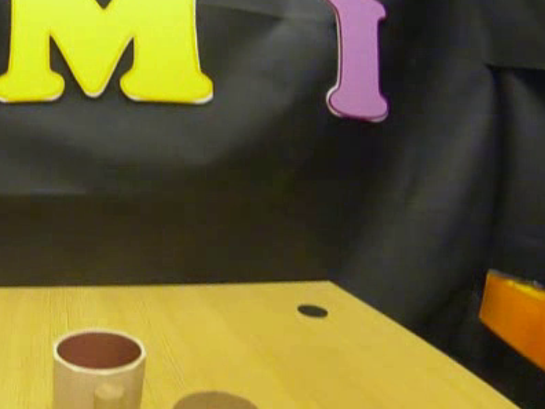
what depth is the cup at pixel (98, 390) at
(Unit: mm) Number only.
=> 242
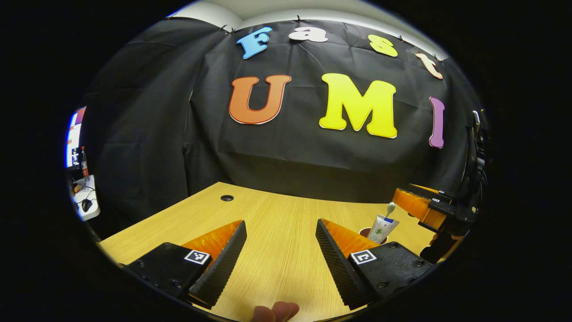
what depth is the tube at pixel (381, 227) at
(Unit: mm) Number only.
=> 201
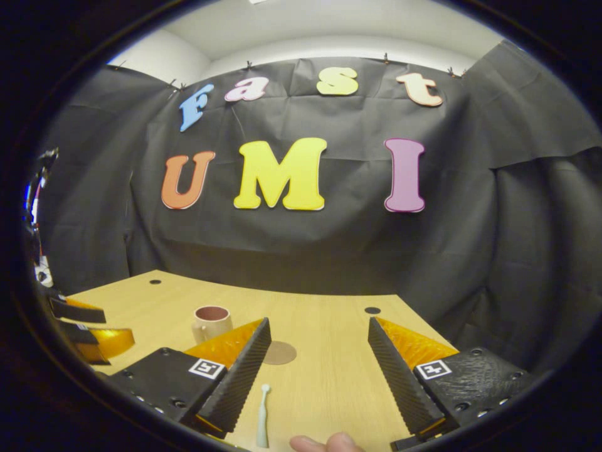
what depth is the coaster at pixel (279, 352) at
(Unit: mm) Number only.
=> 345
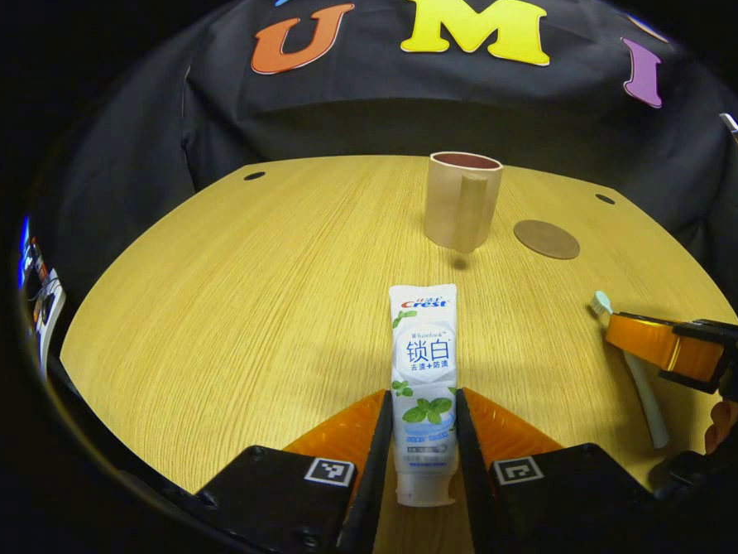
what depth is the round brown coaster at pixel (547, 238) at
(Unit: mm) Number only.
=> 260
